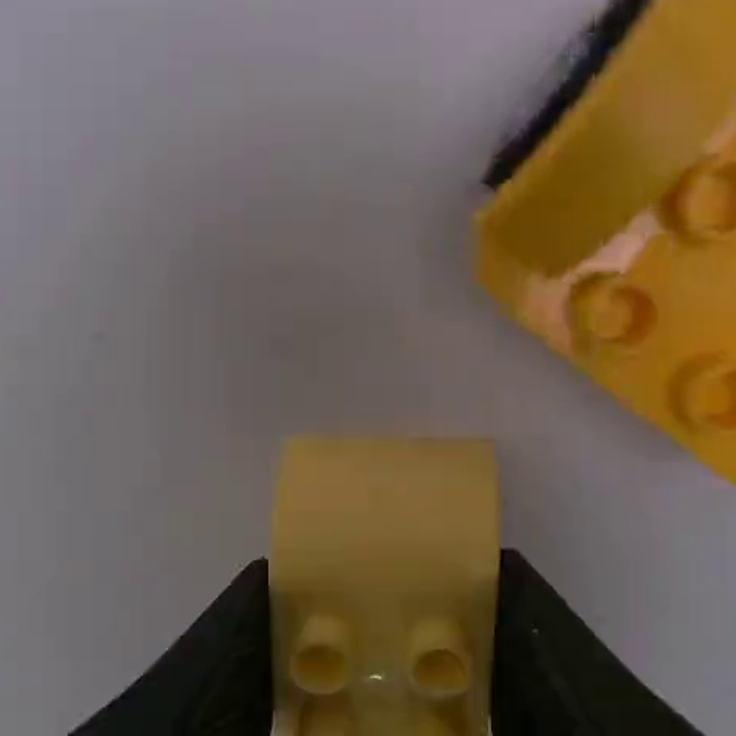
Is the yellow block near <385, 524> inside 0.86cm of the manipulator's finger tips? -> Nope.
